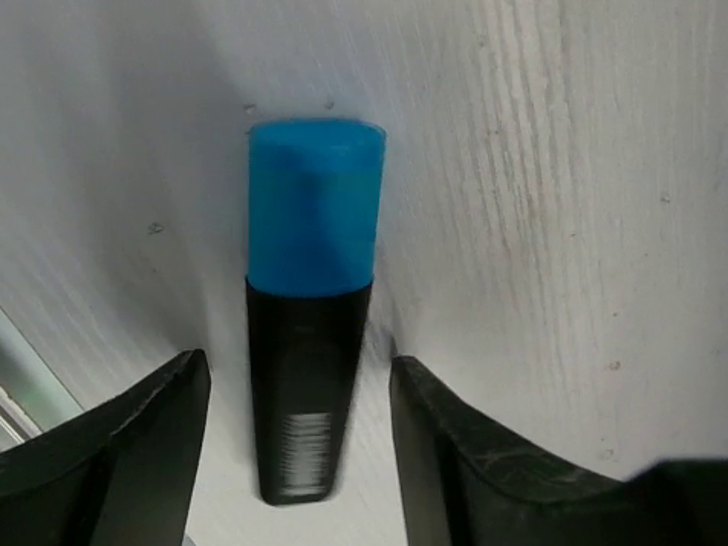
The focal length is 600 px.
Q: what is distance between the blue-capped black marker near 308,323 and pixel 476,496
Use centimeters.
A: 6.9 centimeters
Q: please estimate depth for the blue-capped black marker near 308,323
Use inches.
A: 5.0 inches
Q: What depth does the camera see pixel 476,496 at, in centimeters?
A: 6.5 centimeters
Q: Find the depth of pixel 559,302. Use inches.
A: 5.8 inches
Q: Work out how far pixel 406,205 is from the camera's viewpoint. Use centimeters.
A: 13.1 centimeters
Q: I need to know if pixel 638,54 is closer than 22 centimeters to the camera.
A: yes
